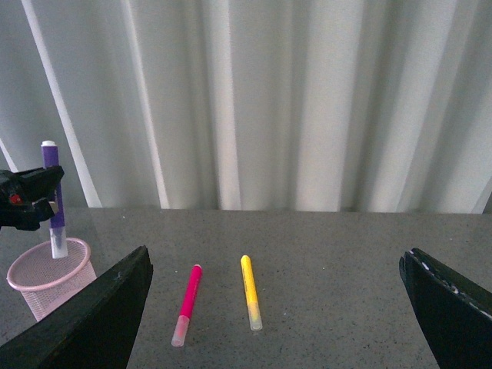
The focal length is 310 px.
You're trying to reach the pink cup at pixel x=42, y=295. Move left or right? left
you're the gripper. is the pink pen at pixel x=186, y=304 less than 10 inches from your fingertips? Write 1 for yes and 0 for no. 0
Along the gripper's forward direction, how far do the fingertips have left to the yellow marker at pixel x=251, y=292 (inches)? 9.1 inches
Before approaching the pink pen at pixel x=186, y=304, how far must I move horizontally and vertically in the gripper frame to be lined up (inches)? left by 3.6 inches, down by 11.2 inches
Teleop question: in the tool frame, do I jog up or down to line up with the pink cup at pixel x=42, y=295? down
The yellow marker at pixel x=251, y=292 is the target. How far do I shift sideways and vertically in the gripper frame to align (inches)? left by 0.1 inches, down by 11.1 inches
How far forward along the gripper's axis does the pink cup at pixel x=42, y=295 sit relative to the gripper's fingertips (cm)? 15.0 centimetres
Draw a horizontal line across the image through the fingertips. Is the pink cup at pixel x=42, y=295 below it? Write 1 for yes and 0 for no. 1
